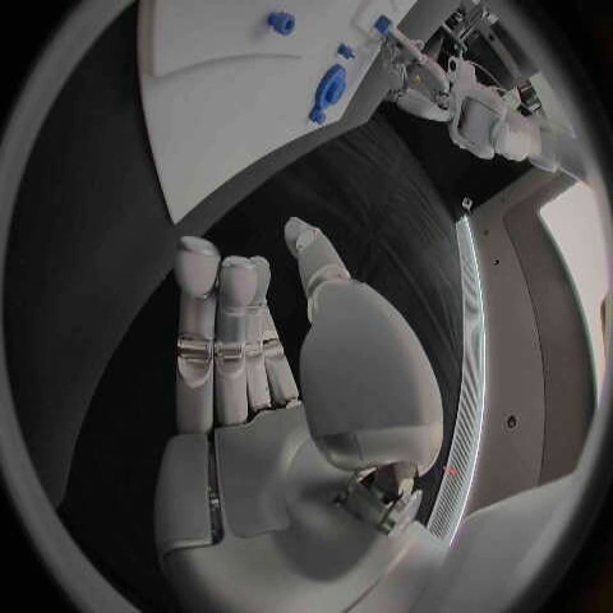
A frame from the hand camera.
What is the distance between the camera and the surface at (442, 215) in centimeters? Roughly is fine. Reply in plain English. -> Roughly 163cm.
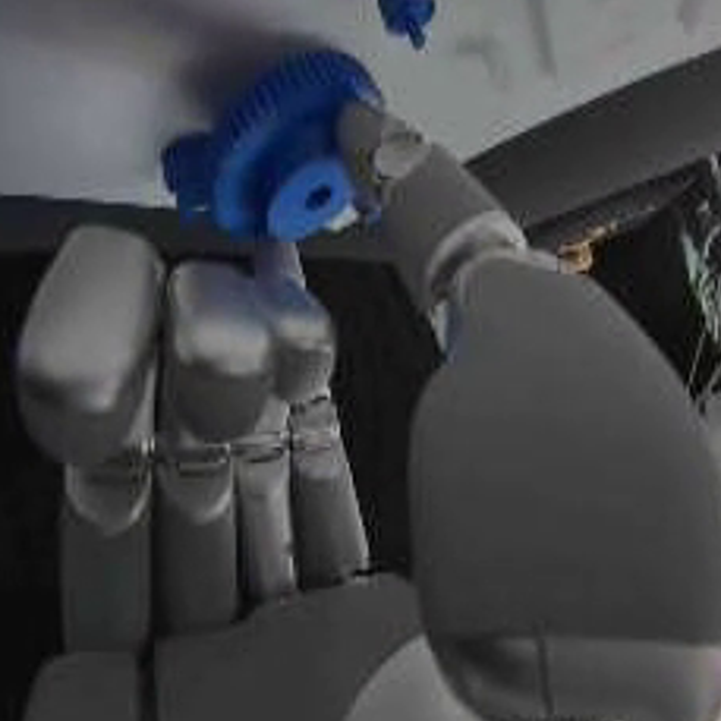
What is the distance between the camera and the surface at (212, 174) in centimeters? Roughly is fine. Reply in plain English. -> Roughly 12cm.
